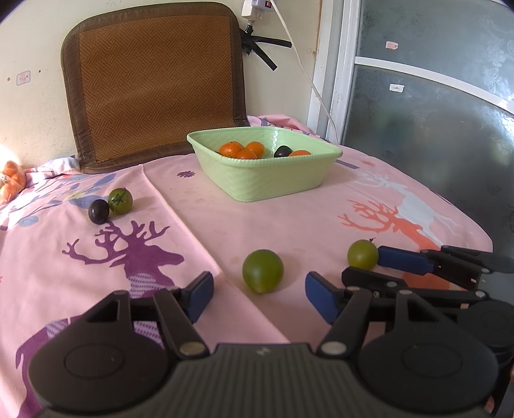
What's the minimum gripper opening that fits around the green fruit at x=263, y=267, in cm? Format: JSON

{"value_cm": 2.8}

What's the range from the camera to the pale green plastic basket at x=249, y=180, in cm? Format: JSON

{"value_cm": 23.7}

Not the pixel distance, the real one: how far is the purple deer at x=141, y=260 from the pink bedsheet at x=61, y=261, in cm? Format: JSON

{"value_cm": 8.2}

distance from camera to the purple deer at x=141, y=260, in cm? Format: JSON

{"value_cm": 17.2}

